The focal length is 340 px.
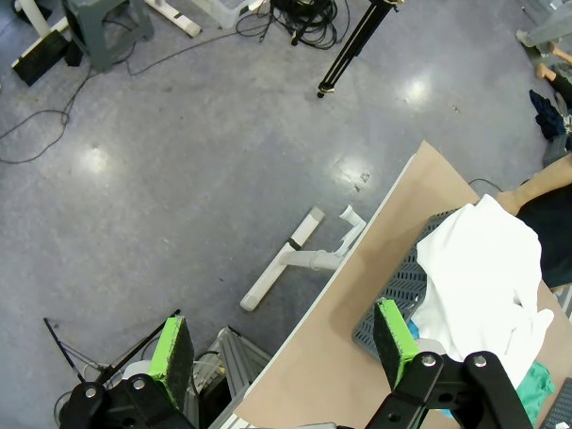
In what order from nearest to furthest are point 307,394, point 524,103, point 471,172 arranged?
point 307,394 < point 471,172 < point 524,103

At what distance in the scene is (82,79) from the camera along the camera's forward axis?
1.272 m

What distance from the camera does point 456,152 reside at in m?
1.715

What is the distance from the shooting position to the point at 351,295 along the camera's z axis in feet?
1.793

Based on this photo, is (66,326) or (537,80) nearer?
(66,326)

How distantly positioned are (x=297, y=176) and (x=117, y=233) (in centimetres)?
79.5

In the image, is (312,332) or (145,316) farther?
(145,316)

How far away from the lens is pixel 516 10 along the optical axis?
7.131 ft

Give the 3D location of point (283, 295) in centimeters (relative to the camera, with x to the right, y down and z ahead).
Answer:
(-1.2, 34.0, 140.4)

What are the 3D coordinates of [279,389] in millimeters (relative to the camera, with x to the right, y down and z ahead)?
(-11, 285, 505)

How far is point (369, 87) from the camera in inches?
63.22

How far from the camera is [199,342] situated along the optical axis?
1.302 metres

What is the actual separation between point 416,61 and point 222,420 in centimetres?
191.3

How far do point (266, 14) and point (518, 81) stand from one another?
1902 mm

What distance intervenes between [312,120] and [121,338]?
1.265 m

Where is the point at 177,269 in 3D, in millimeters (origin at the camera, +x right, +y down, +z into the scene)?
(-435, 219, 1310)

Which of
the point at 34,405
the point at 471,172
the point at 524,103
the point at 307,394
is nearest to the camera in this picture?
the point at 307,394

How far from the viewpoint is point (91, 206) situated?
1.246m

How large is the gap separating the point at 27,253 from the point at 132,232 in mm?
510

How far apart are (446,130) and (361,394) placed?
1.599 m

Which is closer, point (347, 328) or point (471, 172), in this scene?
point (347, 328)

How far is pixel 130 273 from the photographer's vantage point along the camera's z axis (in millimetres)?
1262

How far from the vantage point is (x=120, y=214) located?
4.180 ft
